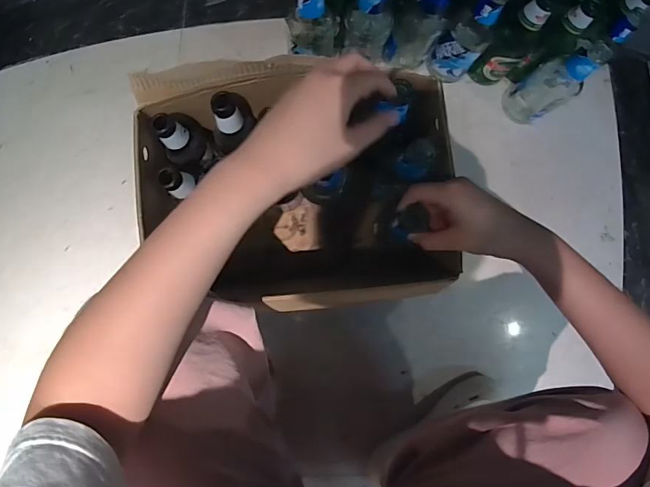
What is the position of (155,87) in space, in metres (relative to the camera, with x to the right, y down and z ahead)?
(-0.187, -0.180, 0.469)

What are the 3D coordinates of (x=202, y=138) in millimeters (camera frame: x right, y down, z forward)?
(-159, -141, 578)

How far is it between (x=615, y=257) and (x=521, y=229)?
0.507 meters

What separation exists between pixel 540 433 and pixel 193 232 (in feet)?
0.983

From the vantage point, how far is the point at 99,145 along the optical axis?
0.714m

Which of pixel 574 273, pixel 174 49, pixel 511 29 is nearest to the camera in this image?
pixel 574 273

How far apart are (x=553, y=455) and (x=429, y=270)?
0.387 m

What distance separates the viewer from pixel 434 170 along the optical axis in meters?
0.482

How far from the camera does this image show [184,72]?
0.458m

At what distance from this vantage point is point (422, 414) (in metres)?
0.713

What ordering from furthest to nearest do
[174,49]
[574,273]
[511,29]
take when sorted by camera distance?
[174,49] > [511,29] > [574,273]

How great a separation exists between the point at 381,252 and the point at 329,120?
389 mm

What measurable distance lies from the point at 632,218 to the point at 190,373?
818mm

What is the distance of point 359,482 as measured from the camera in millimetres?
701

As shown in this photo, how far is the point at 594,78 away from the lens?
744 mm

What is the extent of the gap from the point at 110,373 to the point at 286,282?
0.555 m

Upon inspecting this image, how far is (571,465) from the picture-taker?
0.277 meters

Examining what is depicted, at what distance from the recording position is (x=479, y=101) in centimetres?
74.5

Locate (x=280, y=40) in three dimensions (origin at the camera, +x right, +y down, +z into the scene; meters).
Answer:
(-0.073, -0.343, 0.714)

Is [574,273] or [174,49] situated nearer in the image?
[574,273]

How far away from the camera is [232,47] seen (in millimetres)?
720
